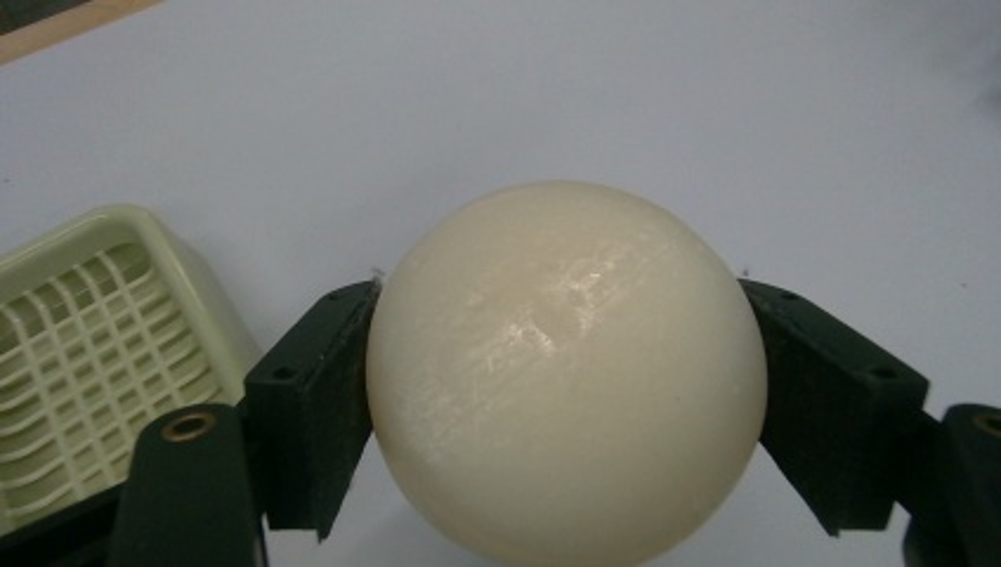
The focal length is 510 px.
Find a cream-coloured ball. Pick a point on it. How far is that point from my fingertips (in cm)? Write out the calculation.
Where the fingertips would meet: at (544, 317), depth ~ 11.4 cm
Cream-coloured ball: at (567, 381), depth ~ 7.1 cm
Ahead = object depth - fingertip depth = 7.1 - 11.4 = -4.3 cm
Right of the fingertips ~ 0.0 cm
Down from the fingertips ~ 0.6 cm
Distance = sqrt(ahead**2 + right**2 + down**2) = sqrt((-4.3)**2 + 0.0**2 + 0.6**2) = 4.3 cm
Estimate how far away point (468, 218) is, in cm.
8.5
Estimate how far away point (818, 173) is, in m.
0.229
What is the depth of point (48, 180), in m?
0.239
